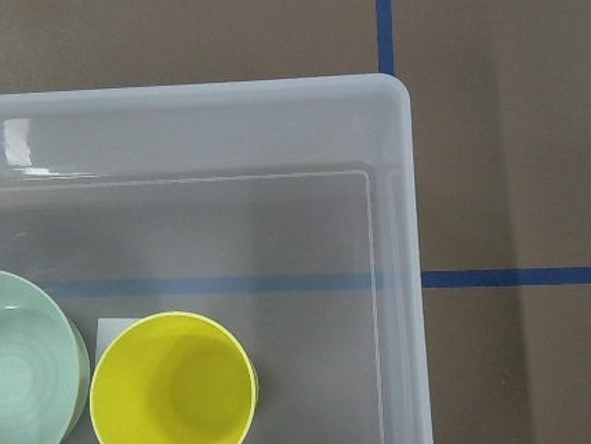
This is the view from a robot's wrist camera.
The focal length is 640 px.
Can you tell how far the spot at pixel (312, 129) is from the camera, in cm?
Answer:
The camera is 35.7 centimeters from the spot at pixel (312, 129).
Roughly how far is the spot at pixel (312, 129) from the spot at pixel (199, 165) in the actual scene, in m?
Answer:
Close to 0.084 meters.
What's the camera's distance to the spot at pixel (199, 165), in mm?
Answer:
Estimated at 402 millimeters.
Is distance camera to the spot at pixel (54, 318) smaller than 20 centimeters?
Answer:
No
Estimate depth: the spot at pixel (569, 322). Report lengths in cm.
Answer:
It's 36.9 centimeters away.
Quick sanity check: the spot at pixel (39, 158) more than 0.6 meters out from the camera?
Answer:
No
